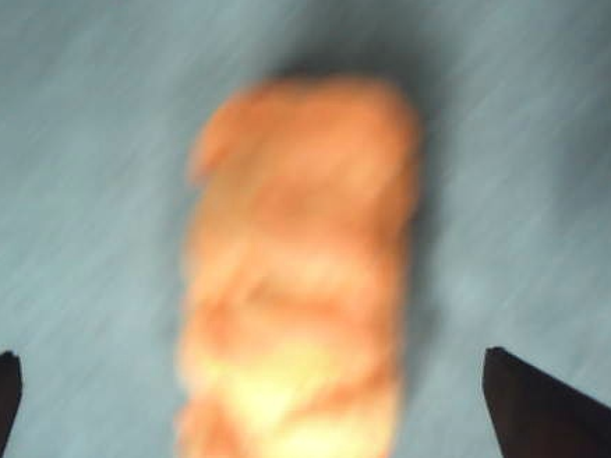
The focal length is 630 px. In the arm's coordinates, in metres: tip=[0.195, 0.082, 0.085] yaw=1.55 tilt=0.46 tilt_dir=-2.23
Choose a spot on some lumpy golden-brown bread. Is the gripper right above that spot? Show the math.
Lumpy golden-brown bread: pixel (303, 164)
Going straight down, the gripper lands at: (284, 345)
Offset right in the image ≈ 0.001 m
Offset up in the image ≈ 0.040 m
Image right, in the arm's axes = (cos(yaw), sin(yaw)) = (cos(1.55), sin(1.55)) = (0.021, 1.000)
Image up, in the arm's axes = (-sin(yaw), cos(yaw)) = (-1.000, 0.021)
Move = offset right × image right + offset up × image up = 0.001 × (0.021, 1.000) + 0.040 × (-1.000, 0.021) = (-0.040, 0.002) m
New position = tip + move = (0.195, 0.082) + (-0.040, 0.002) = (0.155, 0.084) m
Length of the move = √((-0.040)² + 0.002²) = 0.040 m
Lined up (within 0.02 m)? 0.040 ≥ 0.02, so no
